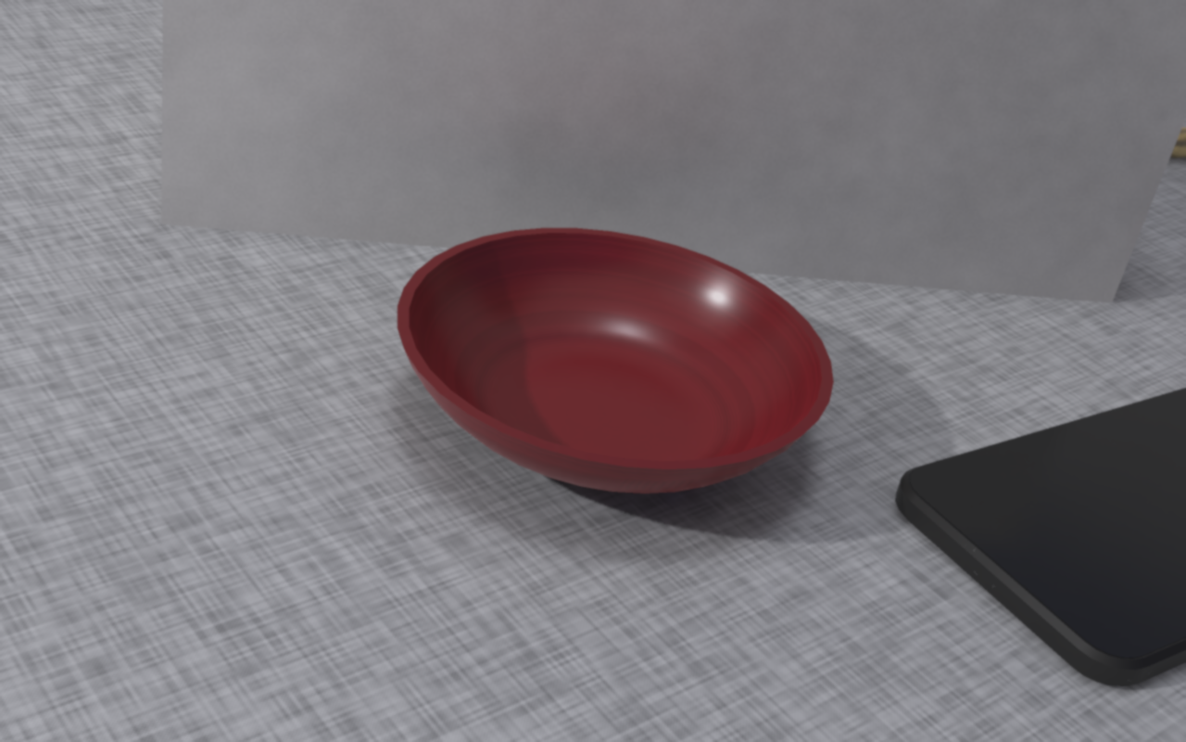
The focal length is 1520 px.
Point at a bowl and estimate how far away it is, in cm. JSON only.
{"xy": [612, 358], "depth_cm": 41.1}
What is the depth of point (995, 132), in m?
0.456
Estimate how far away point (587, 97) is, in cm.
43.4
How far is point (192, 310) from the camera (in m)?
0.405
